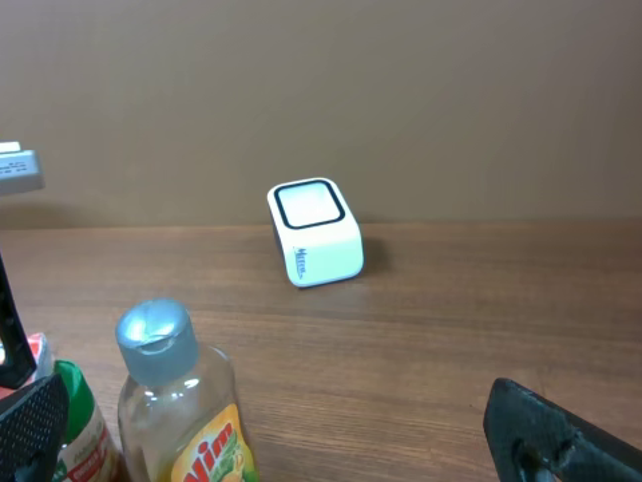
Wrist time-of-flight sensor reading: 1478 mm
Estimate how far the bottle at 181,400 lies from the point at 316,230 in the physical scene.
32.5 cm
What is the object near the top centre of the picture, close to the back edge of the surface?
It is a small white box-shaped device with rounded corners and a dark square outline on its top.
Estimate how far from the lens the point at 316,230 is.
49.0 cm
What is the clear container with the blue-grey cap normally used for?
Holding liquid
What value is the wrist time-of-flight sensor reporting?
1478 mm
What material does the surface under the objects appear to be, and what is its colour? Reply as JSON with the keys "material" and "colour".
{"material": "wood", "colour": "brown"}
